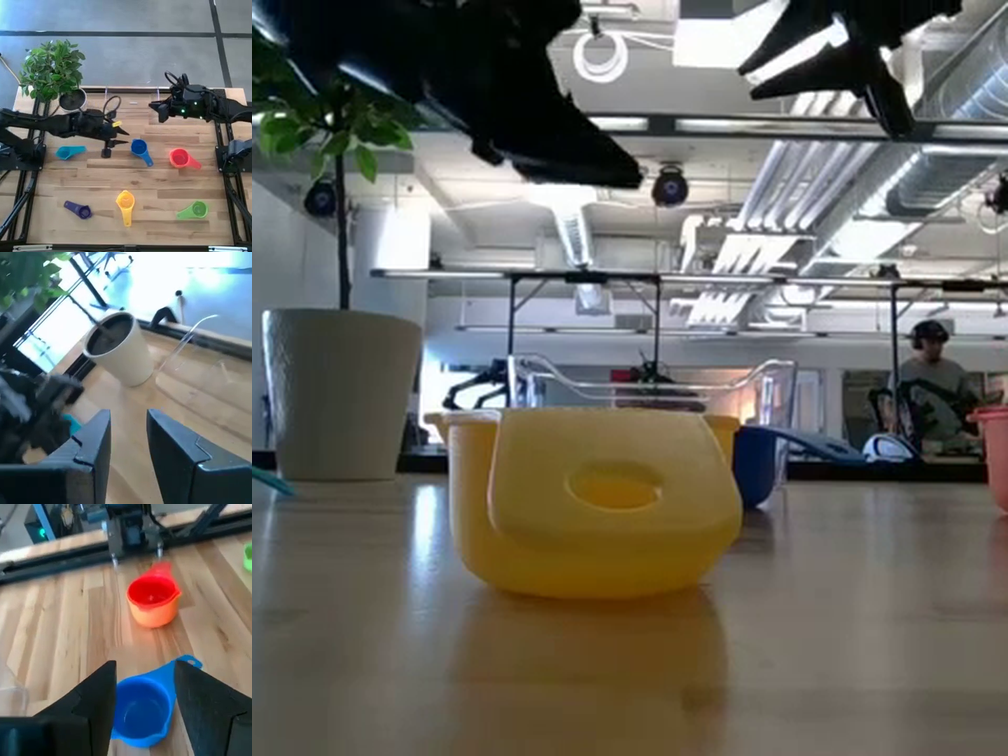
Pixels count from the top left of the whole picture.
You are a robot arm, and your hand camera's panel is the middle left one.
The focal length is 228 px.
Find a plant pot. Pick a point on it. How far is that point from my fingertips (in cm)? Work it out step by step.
Where the fingertips would meet: at (130, 417), depth ≈ 10.9 cm
Plant pot: at (121, 346), depth ≈ 44.2 cm
Forward = object depth - fingertip depth = 44.2 - 10.9 = 33.3 cm
Right of the fingertips ≈ 1.4 cm
Down from the fingertips ≈ -8.1 cm
Distance = √(forward² + right² + down²) = √(33.3² + 1.4² + (-8.1)²) = 34.3 cm
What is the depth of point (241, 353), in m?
0.43
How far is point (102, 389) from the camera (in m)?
0.61
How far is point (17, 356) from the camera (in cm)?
100.9
